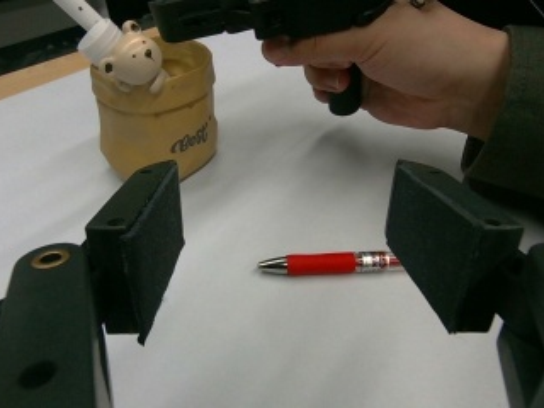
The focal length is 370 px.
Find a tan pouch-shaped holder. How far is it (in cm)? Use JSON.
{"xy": [158, 128], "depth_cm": 22.8}
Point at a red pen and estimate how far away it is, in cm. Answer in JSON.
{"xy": [369, 260], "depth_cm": 20.9}
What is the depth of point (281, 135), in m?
0.313
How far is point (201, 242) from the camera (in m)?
0.228
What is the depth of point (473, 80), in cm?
21.3
